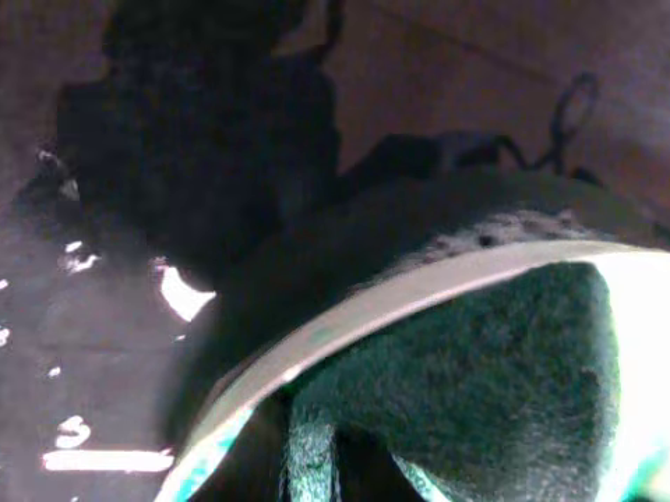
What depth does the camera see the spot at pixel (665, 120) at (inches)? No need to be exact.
I'd say 4 in.

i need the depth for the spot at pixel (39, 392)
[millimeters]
Looks like 91 mm.

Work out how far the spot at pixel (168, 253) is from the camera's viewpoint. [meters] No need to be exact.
About 0.08 m from the camera.

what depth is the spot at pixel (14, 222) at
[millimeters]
Looks like 73 mm.

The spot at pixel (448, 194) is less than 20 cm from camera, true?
yes

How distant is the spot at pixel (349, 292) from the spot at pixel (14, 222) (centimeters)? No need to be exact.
Somewhere around 6 cm.

